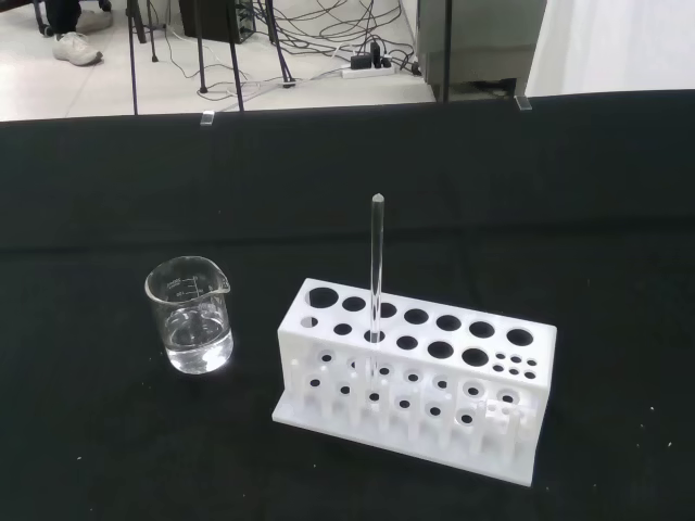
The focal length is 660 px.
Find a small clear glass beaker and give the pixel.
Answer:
(191, 315)

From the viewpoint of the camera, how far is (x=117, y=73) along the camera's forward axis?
297.6cm

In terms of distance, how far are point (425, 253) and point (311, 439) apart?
0.929 feet

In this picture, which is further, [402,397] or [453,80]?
[453,80]

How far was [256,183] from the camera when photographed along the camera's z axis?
905 mm

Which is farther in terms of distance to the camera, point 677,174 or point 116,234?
point 677,174

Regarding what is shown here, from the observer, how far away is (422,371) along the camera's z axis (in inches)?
21.41

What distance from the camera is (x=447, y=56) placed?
7.940ft

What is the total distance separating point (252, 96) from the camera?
278.6 cm

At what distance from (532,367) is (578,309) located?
7.99 inches

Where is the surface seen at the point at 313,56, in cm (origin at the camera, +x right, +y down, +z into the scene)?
(-17.2, -94.5, 306.8)

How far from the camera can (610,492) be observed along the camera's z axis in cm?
54.2

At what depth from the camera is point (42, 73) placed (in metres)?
2.998

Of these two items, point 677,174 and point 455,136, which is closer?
point 677,174

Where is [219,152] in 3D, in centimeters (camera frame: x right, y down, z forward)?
(-19.1, -16.0, 97.3)

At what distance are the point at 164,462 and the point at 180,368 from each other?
9.8 cm

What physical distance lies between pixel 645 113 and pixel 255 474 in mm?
812

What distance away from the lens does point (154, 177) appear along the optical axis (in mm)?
924

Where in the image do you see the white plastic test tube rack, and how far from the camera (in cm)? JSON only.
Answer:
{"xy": [418, 375], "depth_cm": 54.7}
